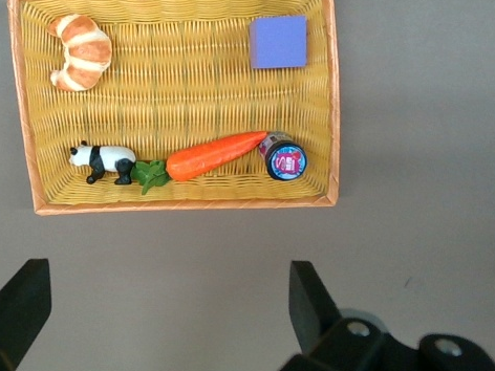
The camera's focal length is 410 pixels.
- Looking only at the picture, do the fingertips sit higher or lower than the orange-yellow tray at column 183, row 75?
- lower
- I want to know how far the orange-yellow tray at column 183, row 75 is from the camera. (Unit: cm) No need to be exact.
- 56 centimetres
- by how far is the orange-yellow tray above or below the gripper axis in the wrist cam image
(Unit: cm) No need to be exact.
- up 10 centimetres
